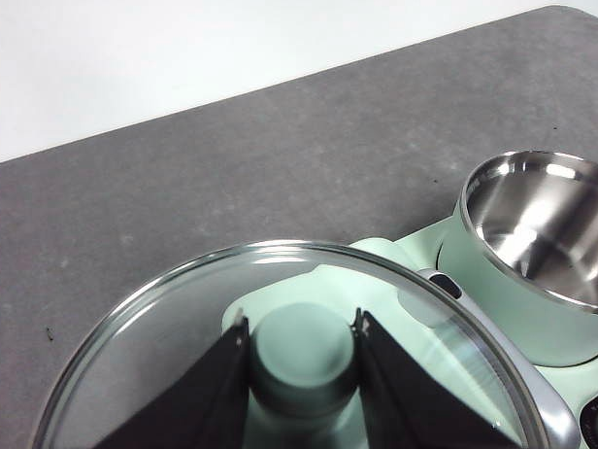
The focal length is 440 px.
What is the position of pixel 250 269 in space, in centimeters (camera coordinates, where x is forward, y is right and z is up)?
(18.8, -2.0, -1.9)

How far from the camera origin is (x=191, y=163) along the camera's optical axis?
1.876ft

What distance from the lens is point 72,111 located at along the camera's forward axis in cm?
56.3

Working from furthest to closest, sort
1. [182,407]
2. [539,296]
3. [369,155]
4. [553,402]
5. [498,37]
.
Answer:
[498,37] > [369,155] > [539,296] > [553,402] > [182,407]

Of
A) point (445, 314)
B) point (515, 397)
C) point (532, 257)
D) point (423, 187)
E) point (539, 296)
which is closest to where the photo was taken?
point (515, 397)

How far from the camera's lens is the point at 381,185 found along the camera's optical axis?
1.802 feet

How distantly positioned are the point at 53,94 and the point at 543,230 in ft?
1.847

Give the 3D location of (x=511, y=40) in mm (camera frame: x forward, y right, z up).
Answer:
(794, 382, 332)

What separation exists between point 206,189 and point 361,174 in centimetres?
19.6

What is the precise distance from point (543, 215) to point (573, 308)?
0.145 meters

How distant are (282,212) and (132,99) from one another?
264 mm

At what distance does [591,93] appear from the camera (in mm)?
690

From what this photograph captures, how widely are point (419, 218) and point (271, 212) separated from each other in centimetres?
17.4

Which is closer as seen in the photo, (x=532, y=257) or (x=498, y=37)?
(x=532, y=257)

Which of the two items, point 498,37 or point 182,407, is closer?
point 182,407

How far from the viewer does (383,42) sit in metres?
0.749

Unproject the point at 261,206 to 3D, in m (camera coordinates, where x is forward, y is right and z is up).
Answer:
(0.523, -0.044, 0.021)

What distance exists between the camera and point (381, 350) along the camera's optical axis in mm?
97

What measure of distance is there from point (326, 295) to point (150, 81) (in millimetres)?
502

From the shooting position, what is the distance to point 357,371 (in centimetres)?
11.2

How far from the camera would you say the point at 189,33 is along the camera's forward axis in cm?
57.1

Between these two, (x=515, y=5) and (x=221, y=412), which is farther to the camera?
(x=515, y=5)

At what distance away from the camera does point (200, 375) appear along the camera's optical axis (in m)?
0.089
